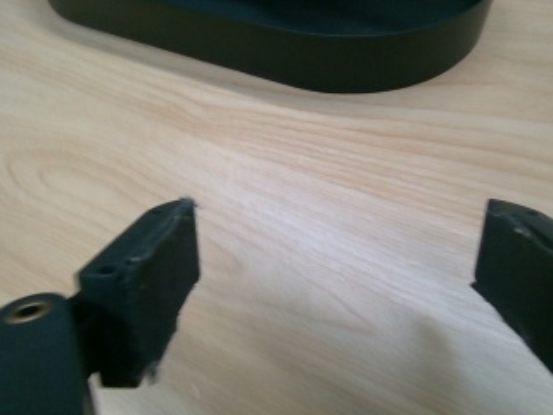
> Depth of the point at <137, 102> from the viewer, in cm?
19.1 cm.
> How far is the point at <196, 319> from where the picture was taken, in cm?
12.5 cm.
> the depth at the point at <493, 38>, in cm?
19.1 cm.
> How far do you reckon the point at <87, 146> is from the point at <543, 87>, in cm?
21.4 cm.
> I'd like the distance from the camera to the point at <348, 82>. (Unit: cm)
17.2 cm.
